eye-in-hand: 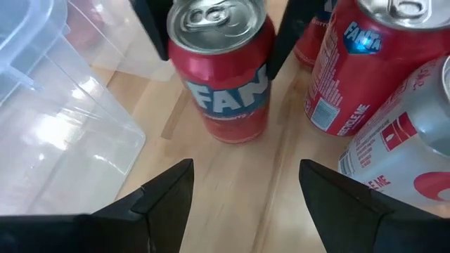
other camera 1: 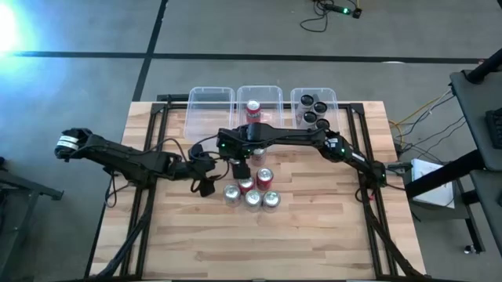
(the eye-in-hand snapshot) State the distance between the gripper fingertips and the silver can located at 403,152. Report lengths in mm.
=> 76 mm
